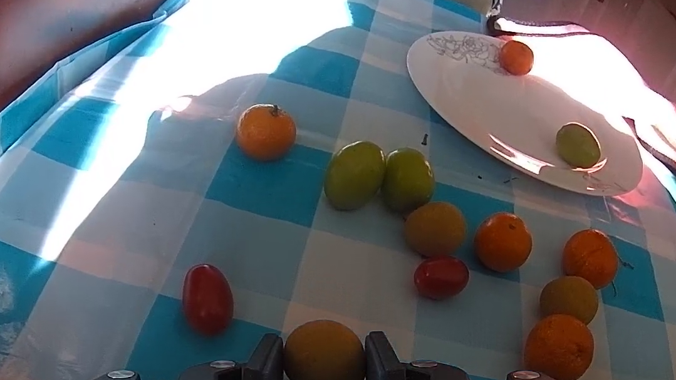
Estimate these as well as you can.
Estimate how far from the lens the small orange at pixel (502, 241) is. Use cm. Approx. 21.8 centimeters.
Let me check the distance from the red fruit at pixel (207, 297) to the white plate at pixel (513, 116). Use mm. Approx. 261 millimeters.
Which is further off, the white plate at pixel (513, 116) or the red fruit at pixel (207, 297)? The white plate.
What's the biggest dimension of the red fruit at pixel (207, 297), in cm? Approx. 2.9 centimeters.
